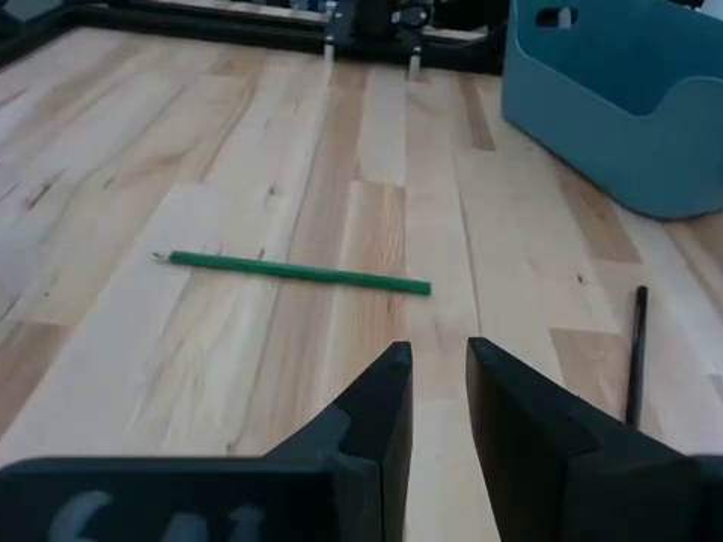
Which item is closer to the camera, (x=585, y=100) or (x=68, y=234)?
(x=68, y=234)

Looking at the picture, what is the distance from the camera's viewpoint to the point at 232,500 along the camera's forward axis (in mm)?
36

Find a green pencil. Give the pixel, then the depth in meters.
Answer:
[300,271], 0.310 meters

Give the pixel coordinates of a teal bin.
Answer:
(658, 106)

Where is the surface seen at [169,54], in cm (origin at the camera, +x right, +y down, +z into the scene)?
(-22.2, -25.1, 58.0)

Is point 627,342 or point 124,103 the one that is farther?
point 124,103

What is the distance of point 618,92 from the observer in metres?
0.547

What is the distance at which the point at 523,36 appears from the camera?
19.94 inches

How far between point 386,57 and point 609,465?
0.636 meters

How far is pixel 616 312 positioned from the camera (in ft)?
1.010

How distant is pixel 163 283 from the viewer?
298 mm

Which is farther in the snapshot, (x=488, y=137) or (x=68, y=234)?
(x=488, y=137)

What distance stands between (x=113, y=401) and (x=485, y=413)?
20.7cm

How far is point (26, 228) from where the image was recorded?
0.326m

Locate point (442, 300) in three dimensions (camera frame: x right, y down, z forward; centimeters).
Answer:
(5.1, 1.8, 30.5)

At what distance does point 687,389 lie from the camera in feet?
0.869

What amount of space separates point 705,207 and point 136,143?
47.7 centimetres

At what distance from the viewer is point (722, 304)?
0.321m

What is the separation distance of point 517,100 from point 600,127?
0.377 feet
